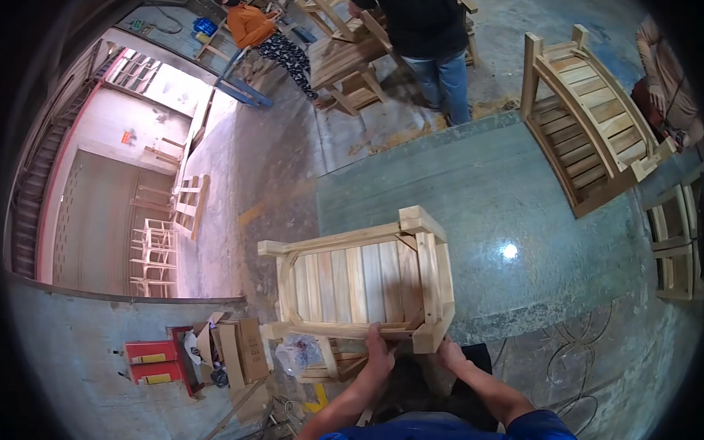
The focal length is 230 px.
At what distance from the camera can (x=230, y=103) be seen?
3286 millimetres

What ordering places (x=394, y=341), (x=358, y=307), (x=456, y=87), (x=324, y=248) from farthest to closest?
(x=456, y=87)
(x=324, y=248)
(x=358, y=307)
(x=394, y=341)

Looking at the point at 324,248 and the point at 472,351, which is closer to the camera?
the point at 324,248

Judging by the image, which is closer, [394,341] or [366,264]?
[394,341]

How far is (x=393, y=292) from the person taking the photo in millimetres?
567

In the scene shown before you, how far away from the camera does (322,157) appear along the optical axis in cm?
173.7

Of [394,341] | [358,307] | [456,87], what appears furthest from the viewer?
[456,87]

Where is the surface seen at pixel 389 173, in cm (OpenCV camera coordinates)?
(16.2, -20.1, 99.1)

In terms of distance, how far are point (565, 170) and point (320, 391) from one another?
192.6 cm

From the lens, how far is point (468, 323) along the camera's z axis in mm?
724

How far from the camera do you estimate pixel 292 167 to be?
1926 mm

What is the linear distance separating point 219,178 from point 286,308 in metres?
2.586

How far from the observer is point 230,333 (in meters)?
1.388

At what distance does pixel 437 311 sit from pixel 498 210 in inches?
19.56

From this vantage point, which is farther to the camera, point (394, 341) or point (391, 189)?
point (391, 189)

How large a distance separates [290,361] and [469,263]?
98.4cm

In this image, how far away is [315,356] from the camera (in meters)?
0.972

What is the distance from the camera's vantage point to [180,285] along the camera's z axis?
282.6cm

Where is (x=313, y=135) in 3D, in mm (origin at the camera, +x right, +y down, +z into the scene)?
(-324, -712, 1852)

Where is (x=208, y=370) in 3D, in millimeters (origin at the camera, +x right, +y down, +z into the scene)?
(-1128, 1145, 1265)

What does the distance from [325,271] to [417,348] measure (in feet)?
1.180

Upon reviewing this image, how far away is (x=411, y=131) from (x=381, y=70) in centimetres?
71.3

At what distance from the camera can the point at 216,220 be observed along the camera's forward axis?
2479 millimetres
